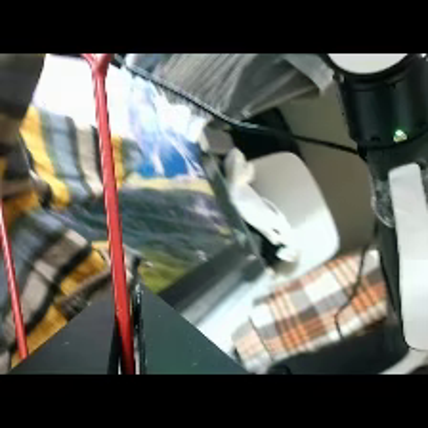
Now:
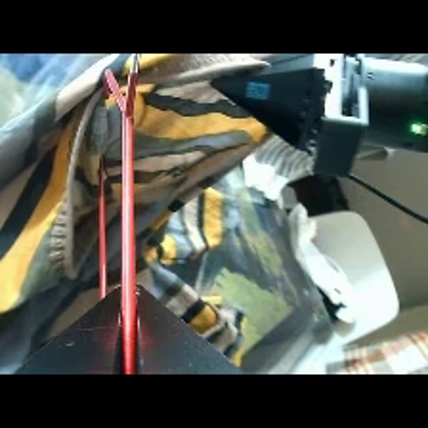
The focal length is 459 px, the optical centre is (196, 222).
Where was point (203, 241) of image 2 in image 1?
[102, 185]
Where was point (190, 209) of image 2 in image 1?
[83, 153]
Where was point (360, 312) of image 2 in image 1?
[302, 251]
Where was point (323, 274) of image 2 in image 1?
[261, 216]
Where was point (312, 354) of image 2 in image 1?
[238, 292]
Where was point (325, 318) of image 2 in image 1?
[257, 258]
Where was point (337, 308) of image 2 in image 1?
[277, 248]
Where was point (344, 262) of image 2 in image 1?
[283, 203]
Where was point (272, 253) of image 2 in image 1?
[193, 196]
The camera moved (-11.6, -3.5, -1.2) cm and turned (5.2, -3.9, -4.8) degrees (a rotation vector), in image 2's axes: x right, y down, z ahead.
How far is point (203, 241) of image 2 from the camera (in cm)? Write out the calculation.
In image 1: (102, 185)
Lens distortion: small
With the camera's turn undone = (102, 185) rotated by (-5.2, 3.9, 4.8) degrees = (136, 221)
Parallax in x = 136 - 203 = -67 px
Pixels from centre = 136 - 196 = -60 px
Depth = (focal length * move right - pixels from centre * move ahead) / parallax = (459 * (-11.6) - (-60) * (-1.2)) / (-67) = (-5324.4 - 72) / (-67) = -5396.4 / (-67) = 80.5 cm
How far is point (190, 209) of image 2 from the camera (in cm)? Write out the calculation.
In image 1: (83, 153)
Lens distortion: small
With the camera's turn undone = (83, 153) rotated by (-5.2, 3.9, 4.8) degrees = (121, 188)
Parallax in x = 121 - 190 = -69 px
Pixels from centre = 121 - 196 = -75 px
Depth = (focal length * move right - pixels from centre * move ahead) / parallax = (459 * (-11.6) - (-75) * (-1.2)) / (-69) = (-5324.4 - 90) / (-69) = -5414.4 / (-69) = 78.5 cm
